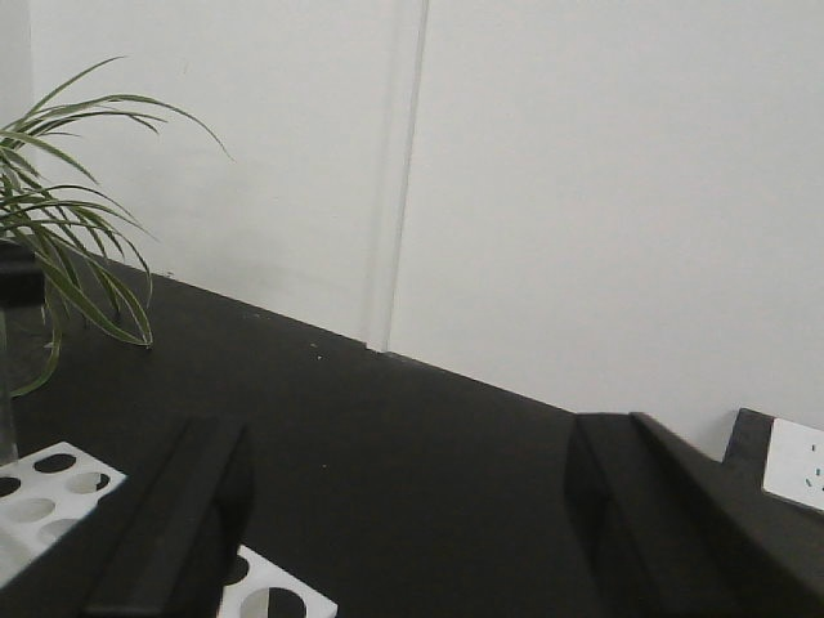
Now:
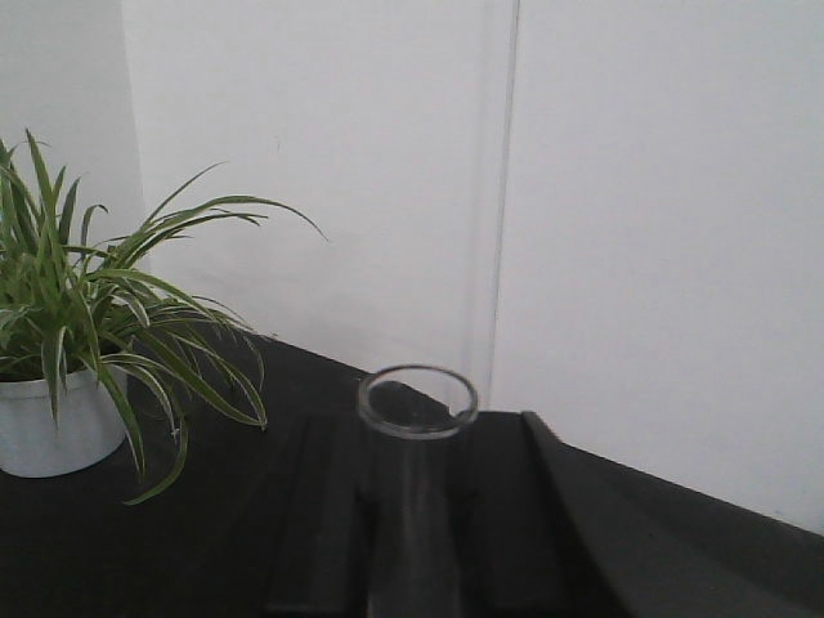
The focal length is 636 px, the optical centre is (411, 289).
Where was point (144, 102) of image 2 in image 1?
[43, 20]
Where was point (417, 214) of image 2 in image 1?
[326, 141]
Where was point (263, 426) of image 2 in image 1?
[147, 345]
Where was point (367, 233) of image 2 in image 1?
[274, 162]
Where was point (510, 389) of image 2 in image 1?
[408, 322]
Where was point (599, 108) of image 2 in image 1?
[507, 35]
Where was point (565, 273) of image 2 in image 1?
[468, 201]
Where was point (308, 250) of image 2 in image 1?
[210, 180]
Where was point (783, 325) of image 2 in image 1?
[662, 247]
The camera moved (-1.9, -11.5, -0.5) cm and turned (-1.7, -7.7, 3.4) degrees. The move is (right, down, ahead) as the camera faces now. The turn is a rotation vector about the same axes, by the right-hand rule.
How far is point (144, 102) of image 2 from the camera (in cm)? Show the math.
In image 1: (43, 20)
Lens distortion: small
Without the rotation = (43, 20) rotated by (1.7, 7.7, -3.4) degrees = (131, 35)
Parallax in y = 35 − 102 = -67 px
Pixels from centre = 35 − 289 = -254 px
Depth = (focal length × move down − pixels from centre × move ahead) / parallax = (636 × (-11.5) − (-254) × (-0.5)) / (-67) = (-7314 − 127) / (-67) = -7441 / (-67) = 111.1 cm
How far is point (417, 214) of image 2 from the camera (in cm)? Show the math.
In image 1: (326, 141)
Lens distortion: small
Without the rotation = (326, 141) rotated by (1.7, 7.7, -3.4) degrees = (402, 125)
Parallax in y = 125 − 214 = -89 px
Pixels from centre = 125 − 289 = -164 px
Depth = (focal length × move down − pixels from centre × move ahead) / parallax = (636 × (-11.5) − (-164) × (-0.5)) / (-89) = (-7314 − 82) / (-89) = -7396 / (-89) = 83.1 cm
